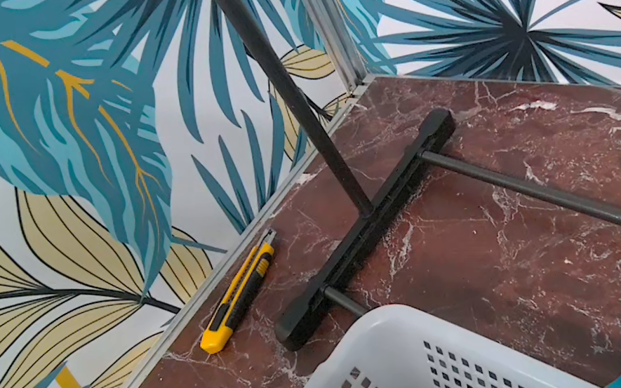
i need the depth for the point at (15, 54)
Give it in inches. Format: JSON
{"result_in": 21.6}
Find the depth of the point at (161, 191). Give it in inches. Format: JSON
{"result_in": 26.1}
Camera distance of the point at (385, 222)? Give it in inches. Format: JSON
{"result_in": 20.8}
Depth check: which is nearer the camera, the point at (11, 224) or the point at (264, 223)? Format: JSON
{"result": "point at (11, 224)"}
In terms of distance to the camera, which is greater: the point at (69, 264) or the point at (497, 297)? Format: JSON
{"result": "point at (69, 264)"}
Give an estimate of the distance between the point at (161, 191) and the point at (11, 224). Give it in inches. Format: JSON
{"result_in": 6.2}
